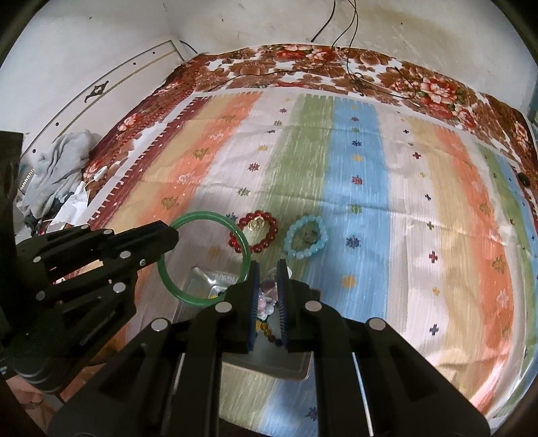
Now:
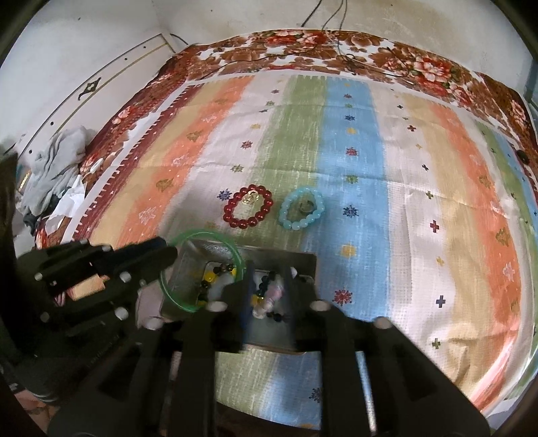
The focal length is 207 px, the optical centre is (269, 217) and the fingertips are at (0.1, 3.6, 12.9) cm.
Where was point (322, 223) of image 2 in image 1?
[325, 253]
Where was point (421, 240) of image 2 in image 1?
[419, 271]
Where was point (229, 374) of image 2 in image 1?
[230, 394]
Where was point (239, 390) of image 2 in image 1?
[239, 407]
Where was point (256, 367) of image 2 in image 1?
[256, 388]
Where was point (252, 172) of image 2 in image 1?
[258, 197]
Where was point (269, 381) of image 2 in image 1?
[268, 400]
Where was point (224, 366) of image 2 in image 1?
[225, 385]
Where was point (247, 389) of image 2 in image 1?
[247, 407]
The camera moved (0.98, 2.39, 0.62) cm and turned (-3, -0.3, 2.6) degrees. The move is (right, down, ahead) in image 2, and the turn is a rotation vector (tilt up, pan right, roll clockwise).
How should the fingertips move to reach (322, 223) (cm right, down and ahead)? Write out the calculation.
In image 1: (325, 253)
Lens distortion: too large to triangulate
Depth ≈ 27.0 cm
Right of the camera ≈ 7.1 cm
Down from the camera ≈ 0.8 cm
From the fingertips = (right, down, depth) − fingertips = (7.1, 0.8, 27.0) − (0.1, 3.6, 12.9) = (7.0, -2.8, 14.1) cm
Between the fingers? no
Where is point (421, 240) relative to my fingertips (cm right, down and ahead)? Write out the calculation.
In image 1: (419, 271)
Lens distortion: too large to triangulate
Depth ≈ 23.0 cm
Right of the camera ≈ 21.3 cm
Down from the camera ≈ 3.2 cm
From the fingertips = (right, down, depth) − fingertips = (21.3, 3.2, 23.0) − (0.1, 3.6, 12.9) = (21.2, -0.4, 10.1) cm
Between the fingers? no
